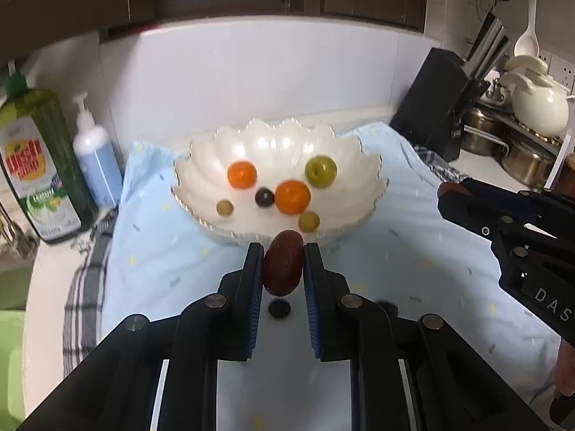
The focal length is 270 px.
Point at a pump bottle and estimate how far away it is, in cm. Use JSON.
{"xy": [95, 156], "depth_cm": 30.3}
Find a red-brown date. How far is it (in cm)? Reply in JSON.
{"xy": [283, 263], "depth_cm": 11.4}
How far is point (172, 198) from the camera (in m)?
0.383
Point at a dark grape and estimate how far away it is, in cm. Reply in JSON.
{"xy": [264, 196], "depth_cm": 35.8}
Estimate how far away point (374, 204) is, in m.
0.289
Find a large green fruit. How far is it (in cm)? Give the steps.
Location: (321, 170)
Endpoints: (304, 171), (337, 171)
Apparent size = 337 - 304 = 33 px
True size: about 4.8 cm
Distance from the camera = focal length * true size / apparent size = 270 * 4.8 / 33 = 39.3 cm
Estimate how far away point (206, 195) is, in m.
0.367
